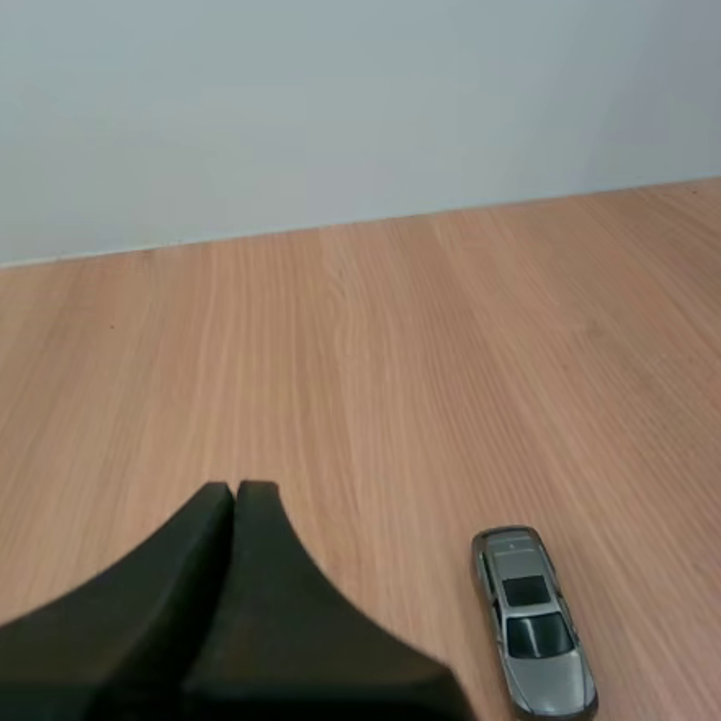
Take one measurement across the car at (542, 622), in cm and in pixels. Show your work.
Physical span ~ 2.4 cm
Edge pixels: (496, 637), (570, 614)
Apparent span = sqrt((570 - 496)**2 + (637 - 614)**2) = 77 px
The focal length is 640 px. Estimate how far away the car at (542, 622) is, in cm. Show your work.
Depth = focal length * physical span / apparent span = 640 * 2.4 / 77 = 19.9 cm
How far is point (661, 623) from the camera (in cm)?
21.6
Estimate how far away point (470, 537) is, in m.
0.25
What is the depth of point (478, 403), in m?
0.31
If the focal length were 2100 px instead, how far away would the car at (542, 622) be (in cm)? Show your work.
Depth = focal length * physical span / apparent span = 2100 * 2.4 / 77 = 65.5 cm
